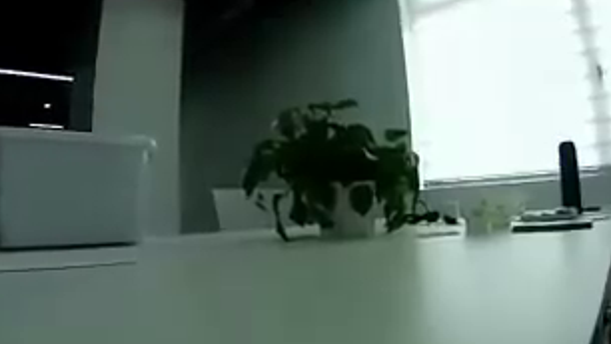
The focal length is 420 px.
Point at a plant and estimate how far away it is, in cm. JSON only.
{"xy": [320, 155], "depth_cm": 94.3}
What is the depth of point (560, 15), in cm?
189.8
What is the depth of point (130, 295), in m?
0.369
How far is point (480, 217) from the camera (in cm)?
84.9
